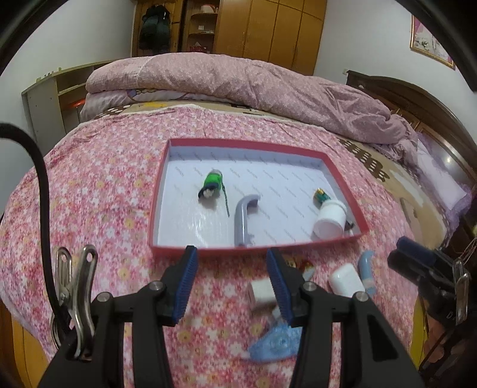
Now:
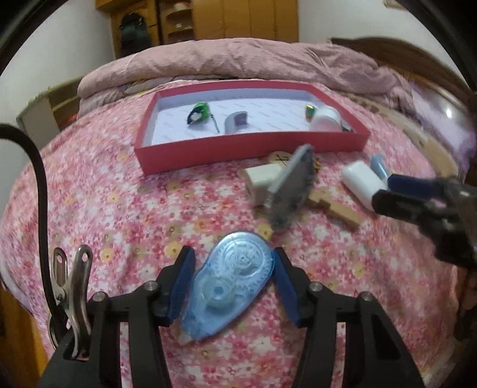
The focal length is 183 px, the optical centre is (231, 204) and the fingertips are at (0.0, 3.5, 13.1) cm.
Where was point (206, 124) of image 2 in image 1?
[217, 199]
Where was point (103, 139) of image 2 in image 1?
[107, 183]
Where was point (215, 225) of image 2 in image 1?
[219, 321]
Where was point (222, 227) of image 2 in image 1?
[224, 325]
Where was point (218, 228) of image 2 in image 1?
[222, 324]
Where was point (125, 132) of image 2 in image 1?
[131, 184]
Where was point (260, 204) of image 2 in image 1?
[257, 311]
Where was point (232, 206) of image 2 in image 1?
[234, 306]
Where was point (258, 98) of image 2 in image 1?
[271, 162]
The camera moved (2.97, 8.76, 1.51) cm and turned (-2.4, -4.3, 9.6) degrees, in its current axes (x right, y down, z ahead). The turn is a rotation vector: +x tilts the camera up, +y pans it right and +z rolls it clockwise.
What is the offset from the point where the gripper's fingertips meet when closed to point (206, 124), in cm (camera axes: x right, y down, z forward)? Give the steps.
Same point in image 1: (217, 199)
Lens distortion: too large to triangulate
Depth by eye ≈ 21.6 cm
Right of the camera ≈ -3.2 cm
Down from the camera ≈ -10.2 cm
From the fingertips = (right, down, depth) - fingertips = (-3.2, -10.2, 21.6) - (0.0, 3.5, 13.1) = (-3.2, -13.7, 8.5) cm
Between the fingers? no
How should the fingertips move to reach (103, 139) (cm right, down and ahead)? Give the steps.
Same point in image 1: (107, 183)
Lens distortion: too large to triangulate
Depth by eye ≈ 21.2 cm
Right of the camera ≈ -19.1 cm
Down from the camera ≈ -9.6 cm
From the fingertips = (right, down, depth) - fingertips = (-19.1, -9.6, 21.2) - (0.0, 3.5, 13.1) = (-19.1, -13.1, 8.1) cm
Between the fingers? no
